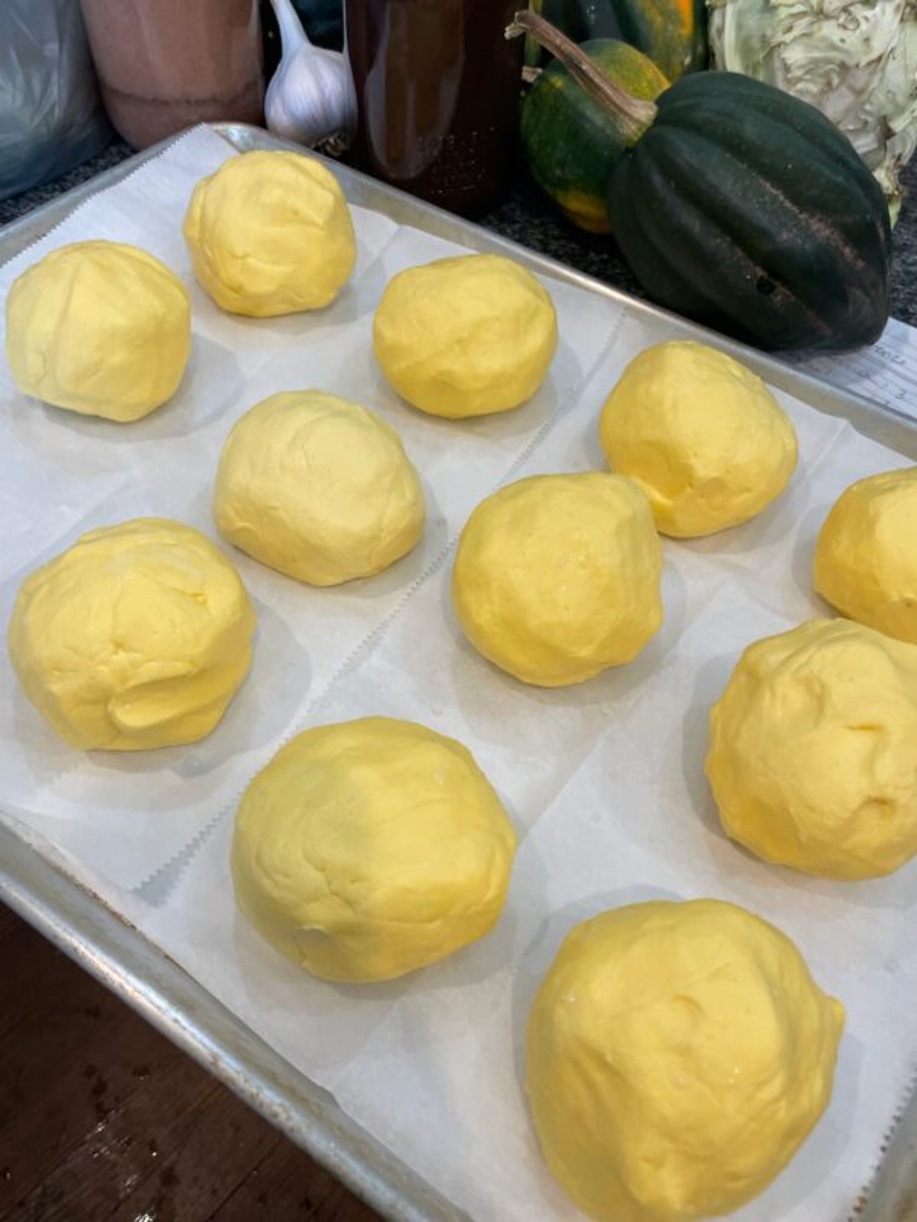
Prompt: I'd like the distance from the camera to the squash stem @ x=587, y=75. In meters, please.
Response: About 0.636 m.

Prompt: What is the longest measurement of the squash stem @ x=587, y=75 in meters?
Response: About 0.075 m.

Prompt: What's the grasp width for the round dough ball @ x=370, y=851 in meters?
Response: About 0.092 m.

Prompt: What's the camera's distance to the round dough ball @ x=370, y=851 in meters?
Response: About 0.475 m.

